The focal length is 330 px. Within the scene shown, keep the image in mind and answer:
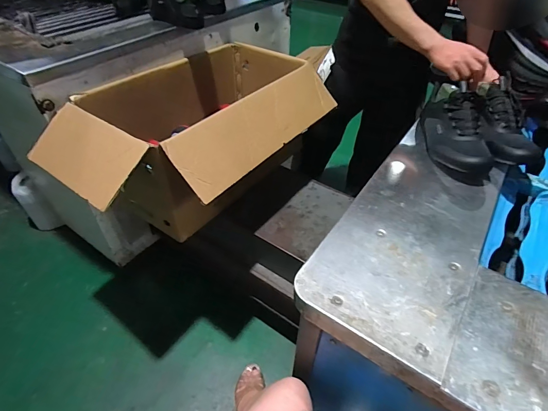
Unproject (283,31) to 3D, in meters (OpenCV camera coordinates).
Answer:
(0.046, -0.836, 1.606)

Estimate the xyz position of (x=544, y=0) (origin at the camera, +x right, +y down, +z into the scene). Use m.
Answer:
(0.781, -0.592, 0.963)

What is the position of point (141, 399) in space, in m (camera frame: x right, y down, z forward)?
(-0.408, 0.601, 1.032)

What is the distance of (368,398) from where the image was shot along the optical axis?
0.764m

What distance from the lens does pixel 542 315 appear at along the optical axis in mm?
497

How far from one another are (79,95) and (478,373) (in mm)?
1062

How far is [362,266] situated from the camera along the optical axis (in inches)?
21.85

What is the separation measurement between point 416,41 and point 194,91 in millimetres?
749

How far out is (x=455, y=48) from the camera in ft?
2.734

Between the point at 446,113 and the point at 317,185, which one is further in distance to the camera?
the point at 317,185

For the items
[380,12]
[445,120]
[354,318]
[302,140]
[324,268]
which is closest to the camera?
[354,318]

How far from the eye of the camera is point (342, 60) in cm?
124.5

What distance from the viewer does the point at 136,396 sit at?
1040 millimetres

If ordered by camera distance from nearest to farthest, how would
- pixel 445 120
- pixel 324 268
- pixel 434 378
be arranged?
pixel 434 378 → pixel 324 268 → pixel 445 120

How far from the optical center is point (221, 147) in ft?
2.658

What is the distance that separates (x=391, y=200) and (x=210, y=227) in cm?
87.8

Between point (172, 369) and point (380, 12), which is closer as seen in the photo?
point (380, 12)

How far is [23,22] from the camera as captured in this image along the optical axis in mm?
1063

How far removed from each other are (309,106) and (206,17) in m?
0.524

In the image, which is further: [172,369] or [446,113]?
[172,369]

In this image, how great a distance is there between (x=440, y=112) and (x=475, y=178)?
18.6 centimetres

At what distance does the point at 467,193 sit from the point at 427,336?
1.204ft

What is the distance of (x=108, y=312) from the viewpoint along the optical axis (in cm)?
126.6
